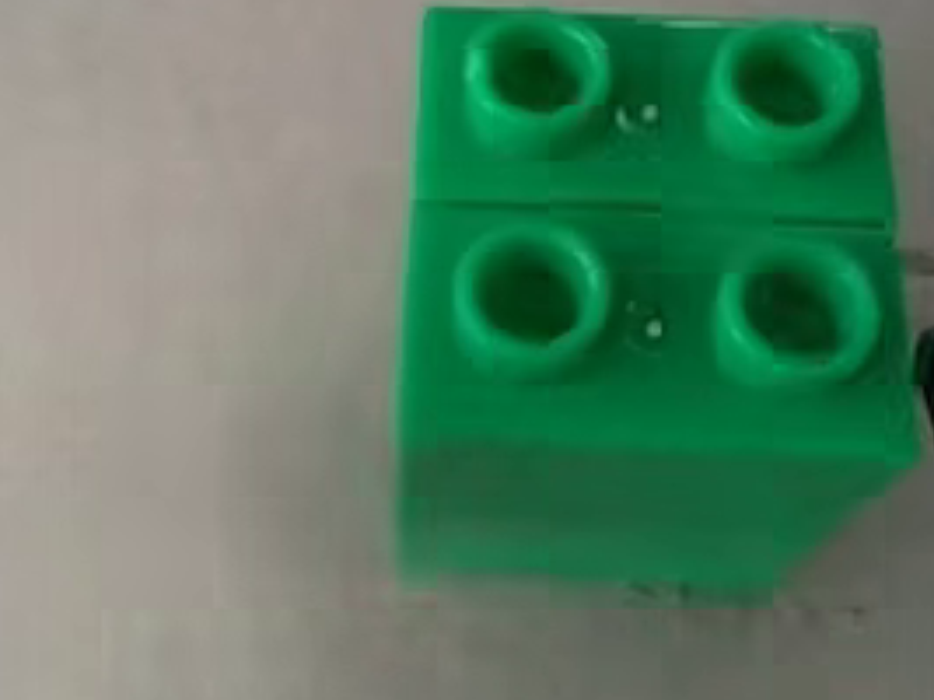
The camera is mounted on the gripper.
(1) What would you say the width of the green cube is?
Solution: 0.031 m
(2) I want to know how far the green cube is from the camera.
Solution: 0.087 m
